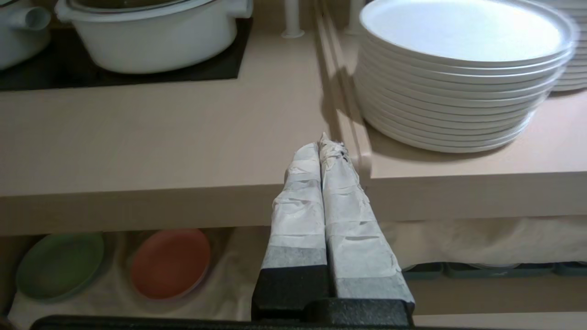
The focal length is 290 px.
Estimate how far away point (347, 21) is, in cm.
71.8
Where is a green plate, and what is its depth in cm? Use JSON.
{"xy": [60, 264], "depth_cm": 73.5}
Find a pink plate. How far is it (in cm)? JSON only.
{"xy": [172, 257], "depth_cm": 74.4}
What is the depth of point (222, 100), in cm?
48.4
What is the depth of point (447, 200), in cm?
38.3
